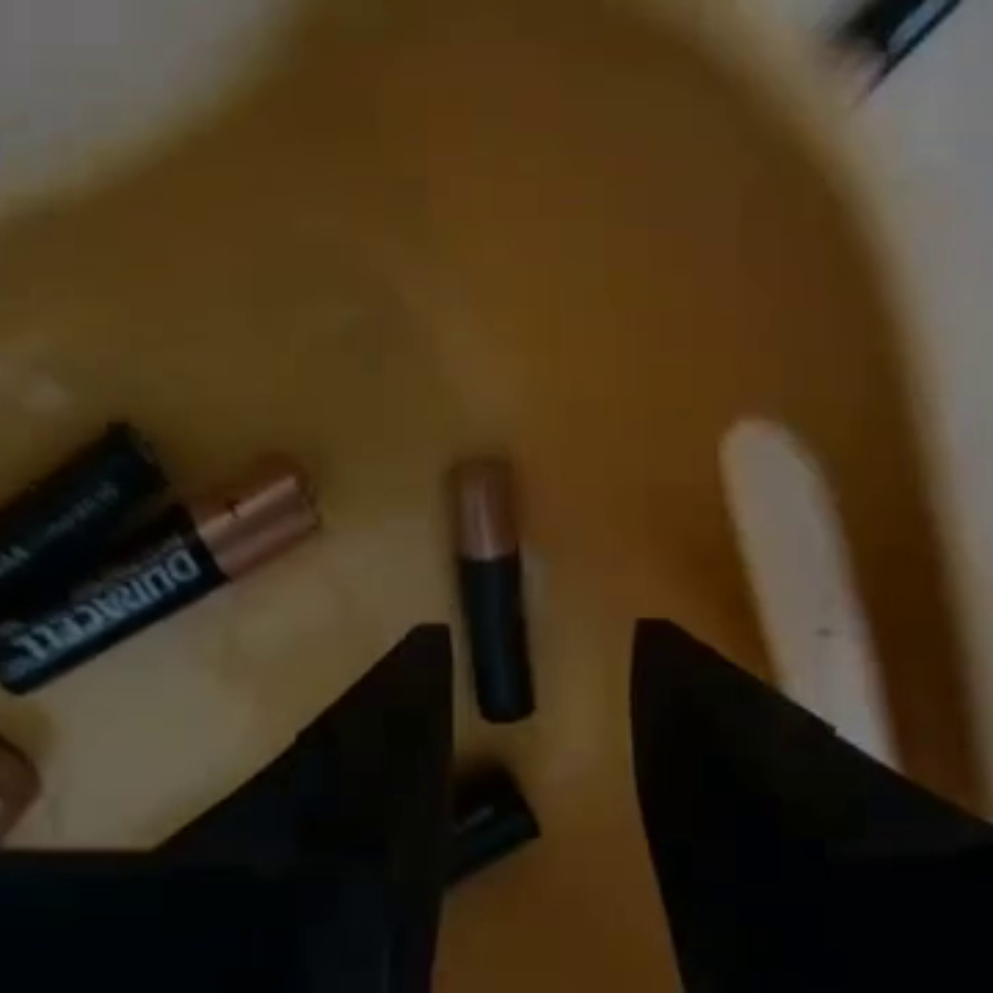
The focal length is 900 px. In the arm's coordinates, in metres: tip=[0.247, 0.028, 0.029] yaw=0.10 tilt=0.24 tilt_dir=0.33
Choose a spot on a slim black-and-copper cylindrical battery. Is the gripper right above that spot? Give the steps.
Slim black-and-copper cylindrical battery: pixel (492, 588)
Spot straight below the gripper: (452, 559)
Gap right in the picture ≈ 0.006 m
Gap up in the picture ≈ -0.004 m
Picture right, in the arm's axes = (cos(yaw), sin(yaw)) = (cos(0.10), sin(0.10)) = (0.995, 0.100)
Picture up, in the arm's axes = (-sin(yaw), cos(yaw)) = (-0.100, 0.995)
Move = gap right * picture right + gap up * picture up = 0.006 * (0.995, 0.100) + (-0.004) * (-0.100, 0.995) = (0.006, -0.003) m
New position = tip + move = (0.247, 0.028) + (0.006, -0.003) = (0.253, 0.025) m
Length of the move = sqrt(0.006^2 + (-0.003)^2) = 0.007 m
Lined up (within 0.02 m)? 0.007 < 0.02, so yes
